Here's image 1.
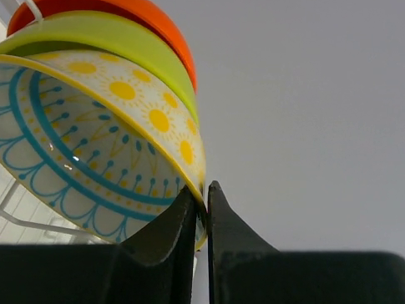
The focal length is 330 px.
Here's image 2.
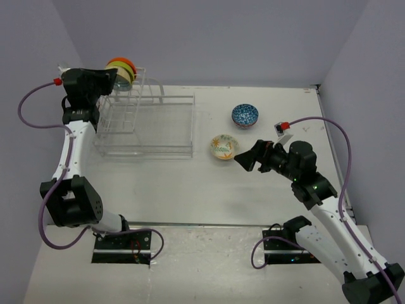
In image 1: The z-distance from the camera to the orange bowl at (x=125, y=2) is sixteen centimetres.
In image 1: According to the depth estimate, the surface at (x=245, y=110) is fifty-one centimetres from the camera.
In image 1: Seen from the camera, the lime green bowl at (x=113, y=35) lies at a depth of fourteen centimetres.
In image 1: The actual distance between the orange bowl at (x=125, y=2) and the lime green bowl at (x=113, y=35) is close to three centimetres.
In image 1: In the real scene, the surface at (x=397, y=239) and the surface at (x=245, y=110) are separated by fifty-seven centimetres, point to point.
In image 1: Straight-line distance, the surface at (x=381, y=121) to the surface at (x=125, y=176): forty-two centimetres.
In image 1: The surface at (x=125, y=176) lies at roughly twenty centimetres from the camera.
